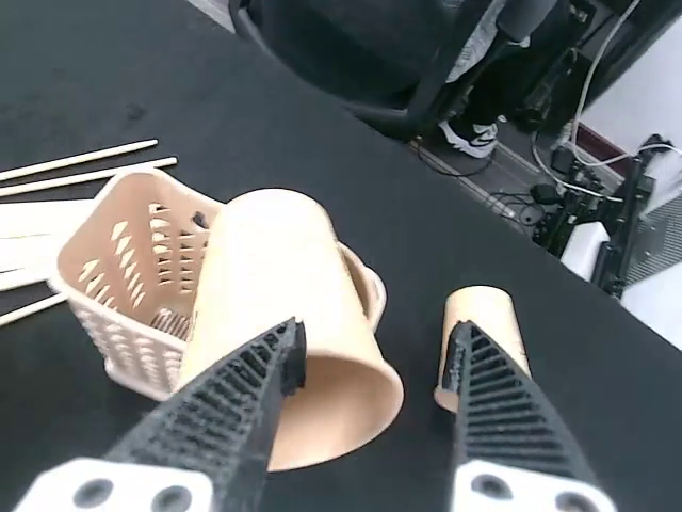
The basket seen at column 108, row 289 sits 29 centimetres from the camera.
From the black table seen at column 108, row 64 to the point at column 458, row 280 it is 40 centimetres.
Straight-line distance, the basket seen at column 108, row 289 to the point at column 594, row 110: 164 centimetres.
